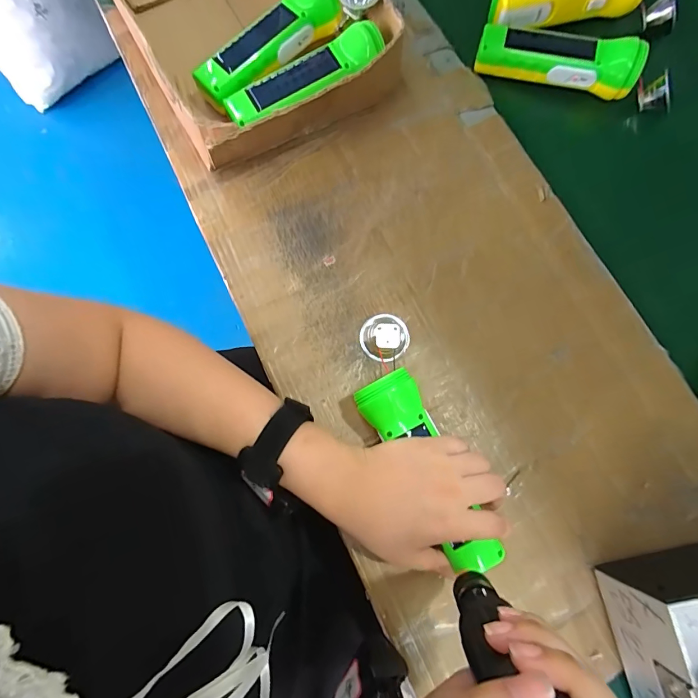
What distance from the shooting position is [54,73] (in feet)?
3.824

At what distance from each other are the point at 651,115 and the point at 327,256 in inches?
16.01

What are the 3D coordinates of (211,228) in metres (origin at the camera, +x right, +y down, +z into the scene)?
(-0.136, -0.120, 0.389)

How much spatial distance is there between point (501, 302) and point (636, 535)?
8.87 inches

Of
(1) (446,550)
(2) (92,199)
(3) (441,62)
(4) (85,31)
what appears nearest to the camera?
(1) (446,550)

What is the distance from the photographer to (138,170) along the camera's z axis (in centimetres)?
143.2

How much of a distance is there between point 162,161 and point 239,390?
1444 mm

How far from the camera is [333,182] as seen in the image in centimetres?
40.6

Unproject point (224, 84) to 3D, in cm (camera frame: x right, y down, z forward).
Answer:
(-12.2, -25.9, 38.5)

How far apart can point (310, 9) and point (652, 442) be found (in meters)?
0.520

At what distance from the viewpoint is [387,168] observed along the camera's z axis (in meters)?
0.407

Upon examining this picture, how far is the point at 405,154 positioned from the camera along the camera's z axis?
16.04 inches

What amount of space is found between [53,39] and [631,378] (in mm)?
1594

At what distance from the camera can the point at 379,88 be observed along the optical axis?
41.3 cm

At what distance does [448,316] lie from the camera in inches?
14.76

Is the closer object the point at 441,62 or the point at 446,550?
the point at 446,550

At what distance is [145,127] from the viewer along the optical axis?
1.315 m

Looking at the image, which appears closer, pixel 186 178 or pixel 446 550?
pixel 446 550

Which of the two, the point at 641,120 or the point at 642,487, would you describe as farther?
the point at 641,120

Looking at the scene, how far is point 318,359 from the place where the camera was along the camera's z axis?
14.19 inches

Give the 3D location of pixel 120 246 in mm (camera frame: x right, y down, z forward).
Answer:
(-955, -430, 1642)

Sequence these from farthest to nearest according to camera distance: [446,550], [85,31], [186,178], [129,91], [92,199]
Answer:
[92,199] → [129,91] → [85,31] → [186,178] → [446,550]

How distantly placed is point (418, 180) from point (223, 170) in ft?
0.654
